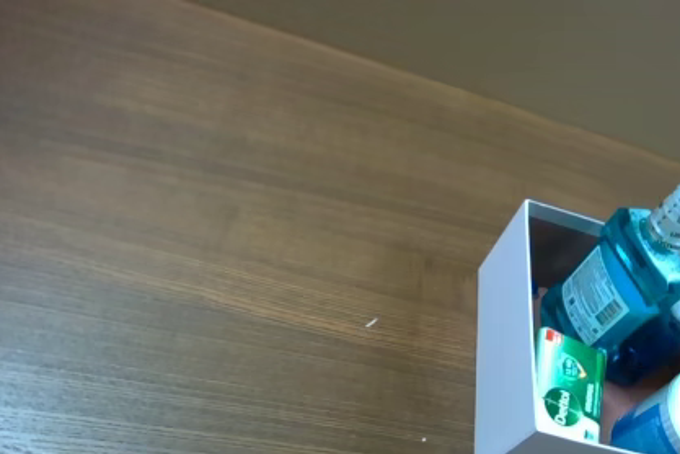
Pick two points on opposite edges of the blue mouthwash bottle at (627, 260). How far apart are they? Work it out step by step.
Actual size ~ 7.0 cm
Edge pixels: (600, 237), (676, 301)
Size in pixels = sqrt((676 - 600)**2 + (301 - 237)**2) = 99 px
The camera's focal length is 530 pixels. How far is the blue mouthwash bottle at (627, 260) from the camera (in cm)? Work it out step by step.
Depth = focal length * actual size / size in pixels = 530 * 7.0 / 99 = 37.5 cm
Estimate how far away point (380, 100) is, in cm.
58.2
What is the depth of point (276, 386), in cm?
36.3
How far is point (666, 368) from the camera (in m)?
0.47
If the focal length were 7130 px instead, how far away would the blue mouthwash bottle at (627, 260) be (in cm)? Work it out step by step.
Depth = focal length * actual size / size in pixels = 7130 * 7.0 / 99 = 504.1 cm
